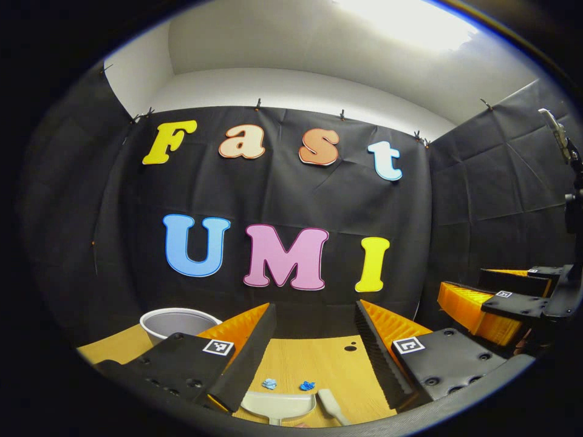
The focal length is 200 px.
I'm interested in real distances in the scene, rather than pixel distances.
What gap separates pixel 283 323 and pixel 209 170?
3.109ft

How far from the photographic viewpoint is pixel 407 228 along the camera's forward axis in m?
0.947

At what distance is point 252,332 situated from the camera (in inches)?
3.68

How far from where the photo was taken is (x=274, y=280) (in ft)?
2.797

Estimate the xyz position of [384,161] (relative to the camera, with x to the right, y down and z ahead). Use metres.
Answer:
(0.552, -0.400, 1.033)

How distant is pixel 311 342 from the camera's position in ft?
2.454

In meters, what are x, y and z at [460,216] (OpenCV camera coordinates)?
(0.914, -0.018, 0.767)

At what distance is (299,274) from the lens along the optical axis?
0.860m

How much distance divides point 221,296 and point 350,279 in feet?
2.086

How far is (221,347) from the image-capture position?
0.067m

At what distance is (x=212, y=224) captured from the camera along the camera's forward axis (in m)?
0.868

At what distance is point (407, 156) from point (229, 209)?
1144 mm

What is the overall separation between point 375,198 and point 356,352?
2.905 ft

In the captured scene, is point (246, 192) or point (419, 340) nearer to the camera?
point (419, 340)

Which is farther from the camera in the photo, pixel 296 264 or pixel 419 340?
pixel 296 264

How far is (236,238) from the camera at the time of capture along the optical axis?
2.860 ft

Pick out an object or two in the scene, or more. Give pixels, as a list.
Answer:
- dustpan (279, 406)
